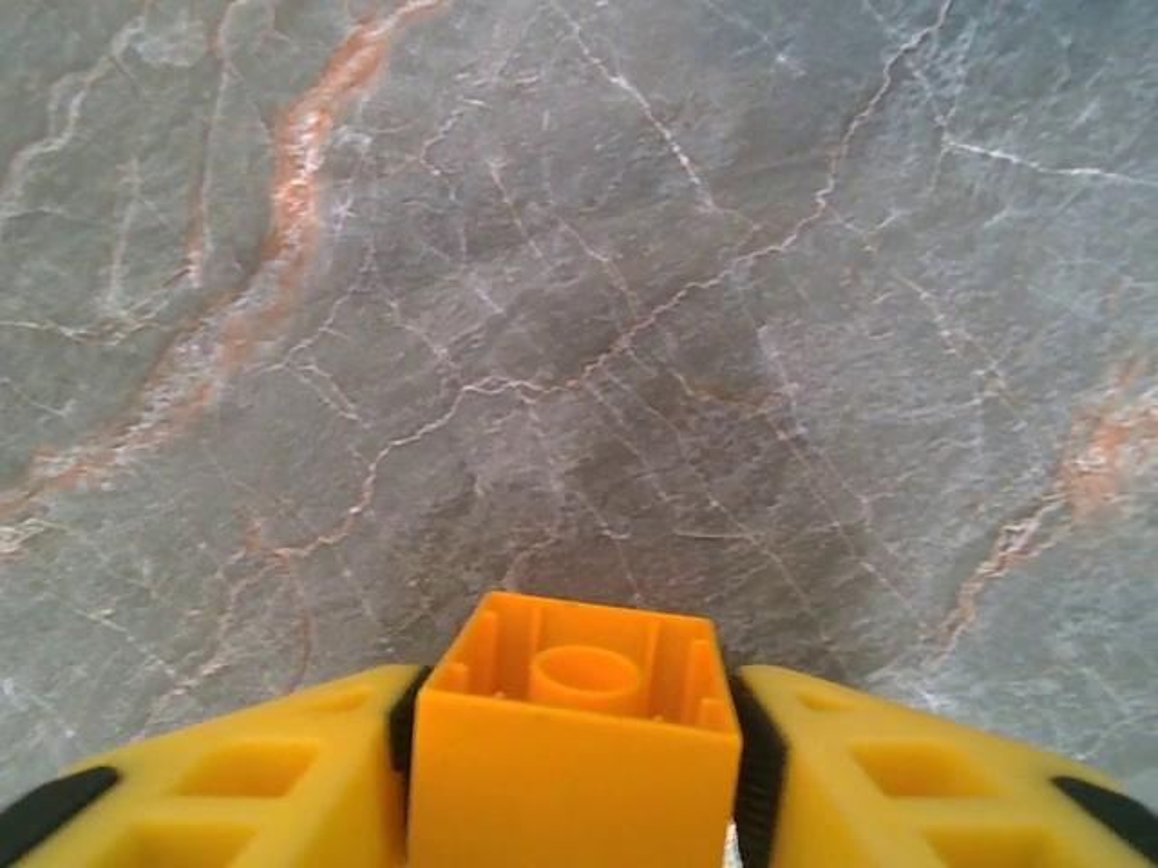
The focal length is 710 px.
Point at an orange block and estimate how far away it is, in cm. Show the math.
Position in the image: (576, 731)
Endpoints: (417, 730), (737, 730)
Size in the image = 737 - 417 = 320 px
Actual size ~ 3.3 cm
Distance from the camera = focal length * actual size / size in the image = 710 * 3.3 / 320 = 7.3 cm
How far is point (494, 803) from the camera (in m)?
0.07
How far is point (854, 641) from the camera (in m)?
0.10
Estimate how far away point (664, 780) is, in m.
0.07
